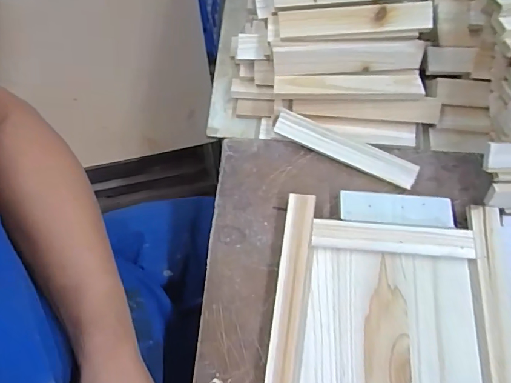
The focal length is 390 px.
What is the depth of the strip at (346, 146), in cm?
41.9
